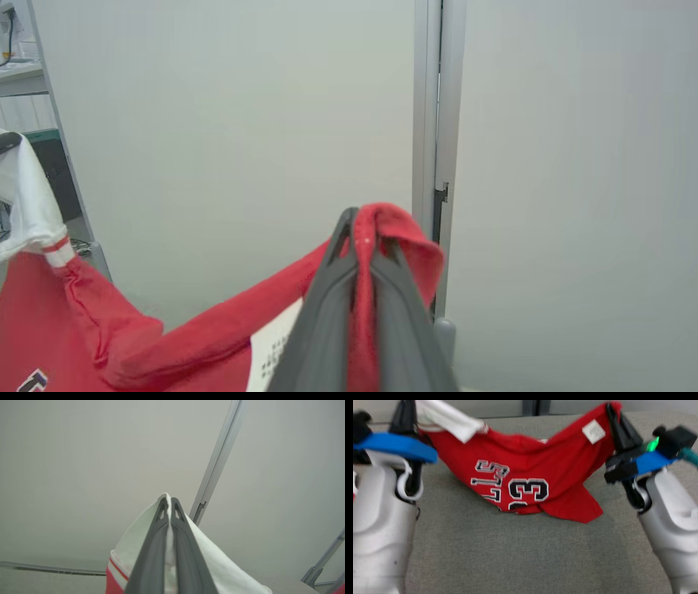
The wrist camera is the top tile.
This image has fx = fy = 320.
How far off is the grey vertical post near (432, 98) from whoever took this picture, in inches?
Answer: 19.3 in.
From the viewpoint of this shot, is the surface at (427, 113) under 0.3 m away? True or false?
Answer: False.
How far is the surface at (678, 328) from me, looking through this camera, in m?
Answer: 0.431 m.
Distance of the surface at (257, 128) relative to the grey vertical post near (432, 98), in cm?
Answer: 33.9 cm.
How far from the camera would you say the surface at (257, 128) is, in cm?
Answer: 63.4 cm.
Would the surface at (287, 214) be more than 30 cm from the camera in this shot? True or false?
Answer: True.
